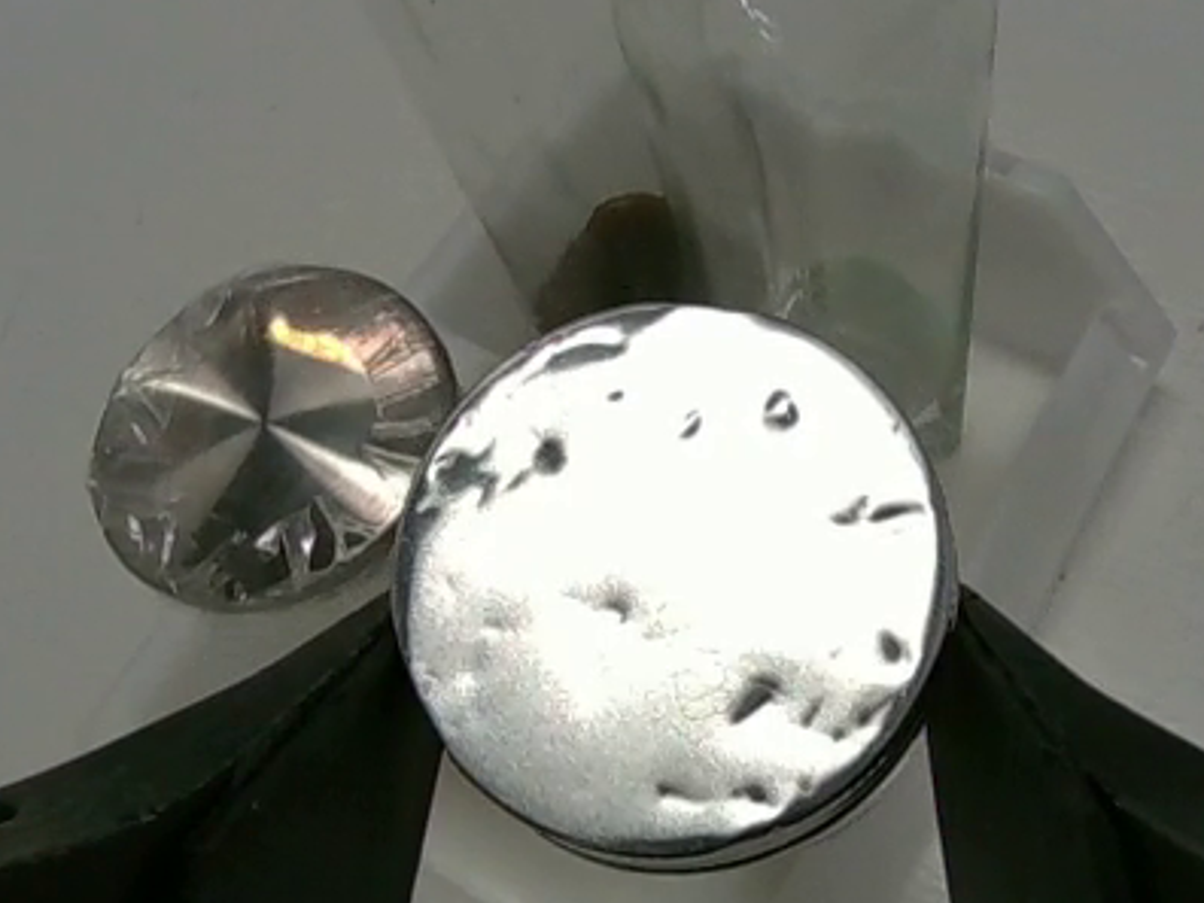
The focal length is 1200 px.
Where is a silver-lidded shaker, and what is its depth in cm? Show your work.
Pixel: (673, 582)
Opposite edges: (582, 853), (761, 317)
Size in the image = sqrt((761 - 582)**2 + (853 - 317)**2) = 565 px
Actual size ~ 5.7 cm
Depth = focal length * actual size / size in the image = 1200 * 5.7 / 565 = 12.1 cm
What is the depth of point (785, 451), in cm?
12.2
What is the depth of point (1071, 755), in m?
0.090
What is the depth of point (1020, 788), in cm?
10.0
